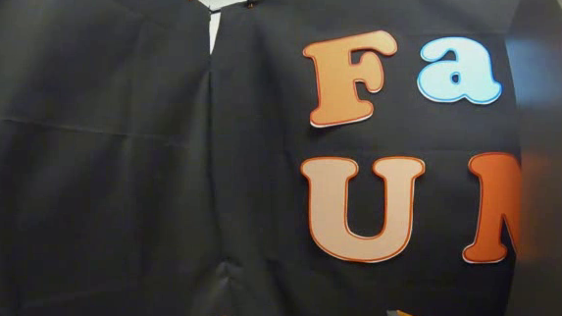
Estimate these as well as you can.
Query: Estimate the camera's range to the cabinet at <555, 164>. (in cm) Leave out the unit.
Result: 35.5
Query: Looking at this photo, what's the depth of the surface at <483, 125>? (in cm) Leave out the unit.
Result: 68.2
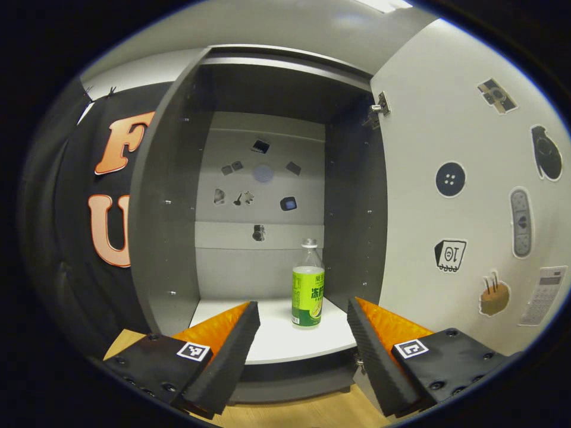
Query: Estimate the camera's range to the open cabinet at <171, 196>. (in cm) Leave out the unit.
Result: 28.7
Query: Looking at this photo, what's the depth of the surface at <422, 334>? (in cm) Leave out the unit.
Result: 6.6
